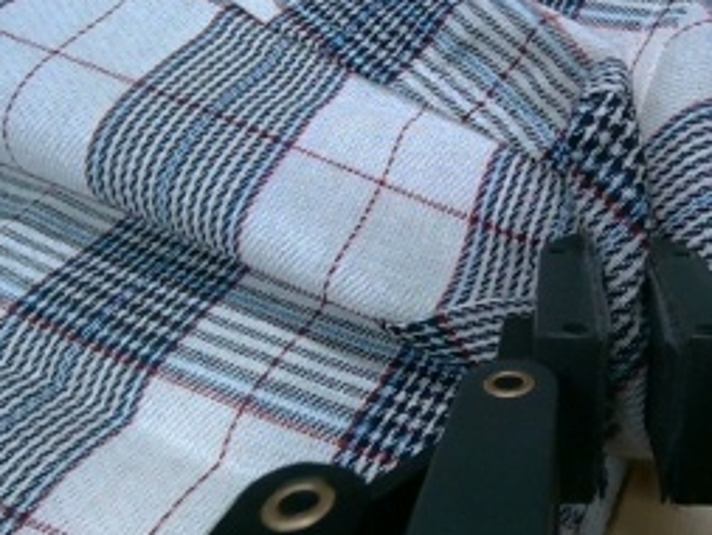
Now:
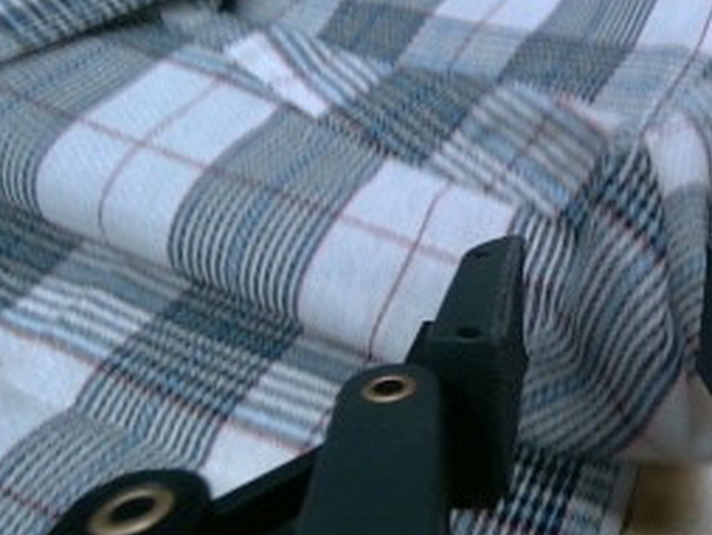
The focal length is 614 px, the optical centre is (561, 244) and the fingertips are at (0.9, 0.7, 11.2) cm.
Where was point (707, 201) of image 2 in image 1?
out of view
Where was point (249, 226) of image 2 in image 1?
[183, 153]
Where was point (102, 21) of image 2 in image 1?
out of view
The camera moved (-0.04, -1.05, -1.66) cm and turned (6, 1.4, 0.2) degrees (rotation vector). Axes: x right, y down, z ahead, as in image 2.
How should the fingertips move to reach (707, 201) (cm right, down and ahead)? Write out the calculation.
Same point in image 1: out of view, so can't triangulate
Estimated depth ≈ 14.6 cm
Right of the camera = (x - centre x) · depth / focal length = (707 - 561) · 14.6 / 614 = 3.5 cm
Down from the camera = (y - centre y) · depth / focal length = (201 - 244) · 14.6 / 614 = -1.0 cm
Offset = (right, down, depth) - fingertips = (3.5, -1.0, 14.6) - (0.9, 0.7, 11.2) = (2.6, -1.7, 3.4) cm
Is that point where the fingertips would close? no
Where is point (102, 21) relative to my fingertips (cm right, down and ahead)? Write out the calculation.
Same point in image 1: out of view, so can't triangulate
Estimated depth ≈ 18.1 cm
Right of the camera ≈ -13.7 cm
Down from the camera ≈ -6.7 cm
Offset = (right, down, depth) - fingertips = (-13.7, -6.7, 18.1) - (0.9, 0.7, 11.2) = (-14.6, -7.4, 6.9) cm
Is that point where the fingertips would close? no
